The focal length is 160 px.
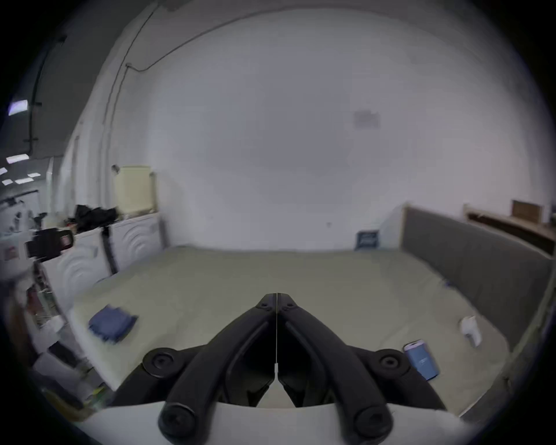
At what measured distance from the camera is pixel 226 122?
3.948ft

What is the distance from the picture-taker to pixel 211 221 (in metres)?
1.388

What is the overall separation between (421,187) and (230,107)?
174.5 cm

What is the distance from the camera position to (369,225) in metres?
1.150

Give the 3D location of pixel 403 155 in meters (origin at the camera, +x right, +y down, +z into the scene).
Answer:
(0.995, -0.532, 0.987)

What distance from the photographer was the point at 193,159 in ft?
4.335

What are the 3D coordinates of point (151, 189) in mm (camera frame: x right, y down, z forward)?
(-1347, -354, 1398)

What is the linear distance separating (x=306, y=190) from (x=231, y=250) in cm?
79.6

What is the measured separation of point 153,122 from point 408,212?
2683 mm

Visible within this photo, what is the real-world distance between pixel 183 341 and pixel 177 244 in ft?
4.423

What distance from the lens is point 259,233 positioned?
1.318 metres

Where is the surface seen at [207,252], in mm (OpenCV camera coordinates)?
(-594, 247, 1299)

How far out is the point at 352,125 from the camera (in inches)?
40.61

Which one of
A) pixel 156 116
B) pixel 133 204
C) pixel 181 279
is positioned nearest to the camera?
pixel 181 279

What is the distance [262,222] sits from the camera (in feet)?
4.256

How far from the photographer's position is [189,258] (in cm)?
115.9

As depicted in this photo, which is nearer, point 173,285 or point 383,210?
point 173,285

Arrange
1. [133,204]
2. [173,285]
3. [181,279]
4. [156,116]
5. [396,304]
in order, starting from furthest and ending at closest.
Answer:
1. [156,116]
2. [133,204]
3. [181,279]
4. [173,285]
5. [396,304]

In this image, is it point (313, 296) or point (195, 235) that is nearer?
point (313, 296)

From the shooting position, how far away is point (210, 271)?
935 mm

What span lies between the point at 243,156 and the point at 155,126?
1316mm

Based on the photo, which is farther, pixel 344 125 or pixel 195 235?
pixel 195 235

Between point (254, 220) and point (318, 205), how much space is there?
51.0cm
